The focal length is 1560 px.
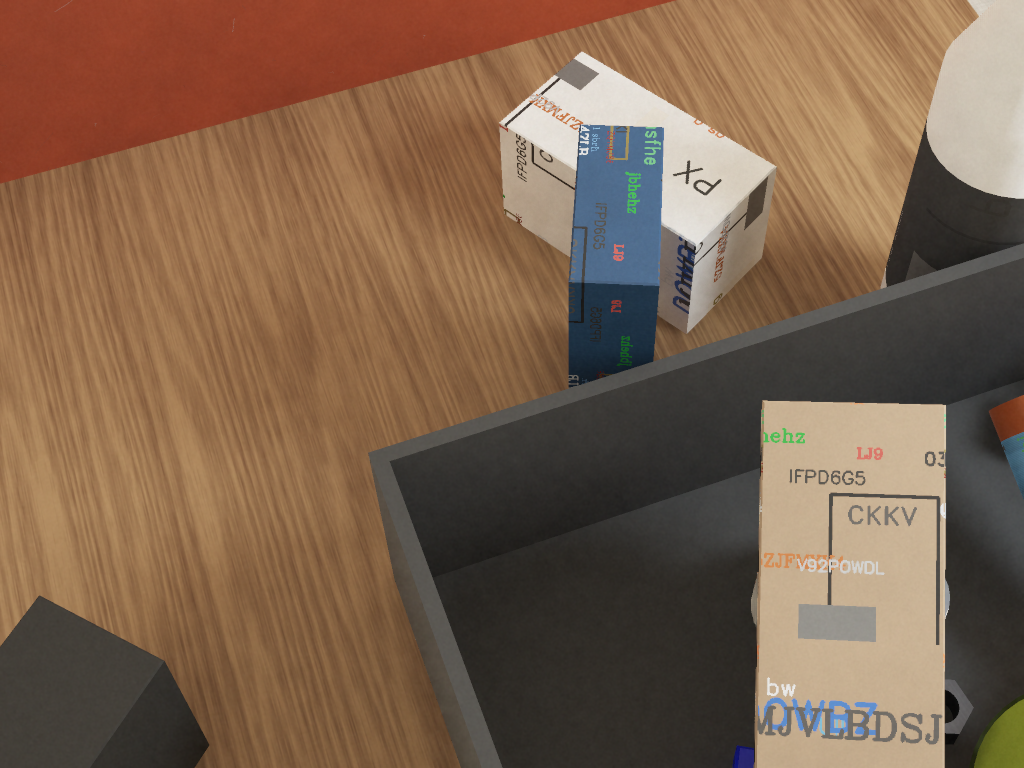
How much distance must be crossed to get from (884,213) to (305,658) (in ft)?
1.334

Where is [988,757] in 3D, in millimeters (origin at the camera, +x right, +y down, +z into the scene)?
(203, 159, 664)

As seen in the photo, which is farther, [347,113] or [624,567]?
[347,113]

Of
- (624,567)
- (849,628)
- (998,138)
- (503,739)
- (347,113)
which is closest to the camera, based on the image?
(849,628)

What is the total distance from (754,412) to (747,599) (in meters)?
0.090

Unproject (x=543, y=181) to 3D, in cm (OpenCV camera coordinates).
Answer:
(1.7, -10.8, 83.2)

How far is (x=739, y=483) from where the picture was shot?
0.781 meters

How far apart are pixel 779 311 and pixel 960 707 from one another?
241mm

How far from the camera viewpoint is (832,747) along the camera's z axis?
59.2 centimetres

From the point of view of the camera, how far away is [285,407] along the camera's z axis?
0.818 m

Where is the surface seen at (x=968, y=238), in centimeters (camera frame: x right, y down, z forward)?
(21.0, -6.7, 71.8)

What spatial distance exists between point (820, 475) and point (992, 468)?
0.213m

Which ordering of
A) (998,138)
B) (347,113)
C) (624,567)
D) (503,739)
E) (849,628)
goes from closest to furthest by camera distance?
(849,628), (998,138), (503,739), (624,567), (347,113)

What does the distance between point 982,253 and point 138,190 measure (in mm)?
474

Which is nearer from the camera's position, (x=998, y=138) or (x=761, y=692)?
(x=761, y=692)

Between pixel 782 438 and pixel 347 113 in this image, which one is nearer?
pixel 782 438

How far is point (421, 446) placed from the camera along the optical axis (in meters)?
0.662

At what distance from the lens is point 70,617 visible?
647 mm

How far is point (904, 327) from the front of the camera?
721 mm

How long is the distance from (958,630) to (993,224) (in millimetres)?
191

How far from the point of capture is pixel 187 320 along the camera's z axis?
0.851m

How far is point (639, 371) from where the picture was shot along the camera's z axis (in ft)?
2.229

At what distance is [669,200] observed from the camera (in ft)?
2.587
